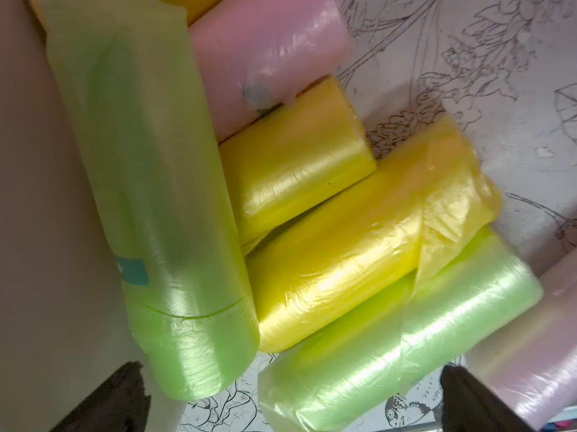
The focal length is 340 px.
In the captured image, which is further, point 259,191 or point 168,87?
point 259,191

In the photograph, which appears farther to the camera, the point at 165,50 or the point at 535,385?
the point at 535,385

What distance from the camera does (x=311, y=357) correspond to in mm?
190

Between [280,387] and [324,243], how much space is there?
0.294 feet

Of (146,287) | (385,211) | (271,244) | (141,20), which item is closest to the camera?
(141,20)

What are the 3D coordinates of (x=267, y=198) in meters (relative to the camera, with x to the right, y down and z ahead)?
(-0.010, -0.008, 0.158)

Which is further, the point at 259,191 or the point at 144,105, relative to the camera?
the point at 259,191

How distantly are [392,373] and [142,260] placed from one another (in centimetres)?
13.3

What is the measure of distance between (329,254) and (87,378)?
0.110 m

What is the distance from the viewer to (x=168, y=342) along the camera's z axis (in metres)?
0.136

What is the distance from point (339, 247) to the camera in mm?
159

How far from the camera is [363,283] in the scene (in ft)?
0.530

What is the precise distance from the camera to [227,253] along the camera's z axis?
13.8 cm

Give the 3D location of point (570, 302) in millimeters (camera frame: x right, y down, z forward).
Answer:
(133, 38, 160)

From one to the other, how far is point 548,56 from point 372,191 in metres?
0.110

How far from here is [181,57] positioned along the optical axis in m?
0.117

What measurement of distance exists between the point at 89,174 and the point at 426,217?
0.135 meters

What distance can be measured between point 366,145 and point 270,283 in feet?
0.254

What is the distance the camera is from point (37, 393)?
0.394 ft

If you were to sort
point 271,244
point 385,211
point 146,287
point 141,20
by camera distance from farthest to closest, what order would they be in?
point 271,244, point 385,211, point 146,287, point 141,20

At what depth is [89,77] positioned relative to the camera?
0.108 metres

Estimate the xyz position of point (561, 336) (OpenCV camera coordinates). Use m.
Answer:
(0.130, 0.054, 0.163)

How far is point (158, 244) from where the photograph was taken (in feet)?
0.406
